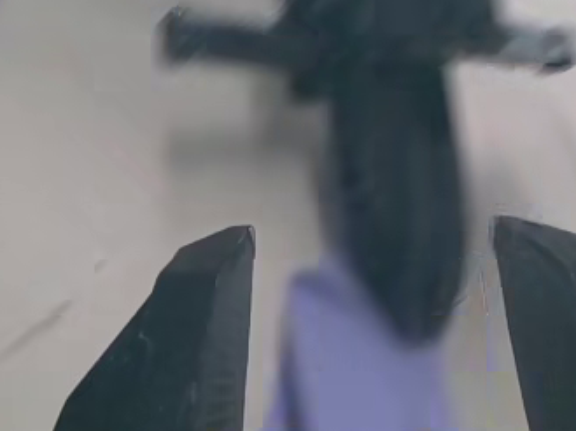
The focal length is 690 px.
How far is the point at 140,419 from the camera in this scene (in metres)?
0.064

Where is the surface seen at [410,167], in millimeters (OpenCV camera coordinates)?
(33, -13, 182)

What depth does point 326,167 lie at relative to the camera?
8.10 inches

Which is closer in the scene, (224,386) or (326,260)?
(224,386)

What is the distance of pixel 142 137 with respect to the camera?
7.66 inches

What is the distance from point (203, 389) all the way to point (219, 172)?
0.130 metres

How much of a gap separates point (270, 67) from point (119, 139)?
46 millimetres

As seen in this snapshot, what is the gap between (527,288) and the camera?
3.49 inches

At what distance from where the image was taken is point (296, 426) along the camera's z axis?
5.96 inches

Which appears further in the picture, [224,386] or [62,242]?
[62,242]

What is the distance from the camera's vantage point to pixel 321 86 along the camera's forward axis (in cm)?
19.3

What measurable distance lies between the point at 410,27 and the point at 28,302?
0.113m

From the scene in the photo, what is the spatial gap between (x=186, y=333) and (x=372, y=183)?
114mm

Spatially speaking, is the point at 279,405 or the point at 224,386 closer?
the point at 224,386

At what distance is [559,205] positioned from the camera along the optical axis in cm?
23.3

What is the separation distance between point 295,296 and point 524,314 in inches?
3.50

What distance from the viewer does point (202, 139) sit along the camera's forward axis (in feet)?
0.659

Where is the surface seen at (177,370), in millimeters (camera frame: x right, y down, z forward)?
(-11, 15, 68)

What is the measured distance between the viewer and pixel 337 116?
189mm

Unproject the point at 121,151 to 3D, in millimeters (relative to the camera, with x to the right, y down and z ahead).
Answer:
(-45, -18, 189)

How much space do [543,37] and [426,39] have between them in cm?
4.9
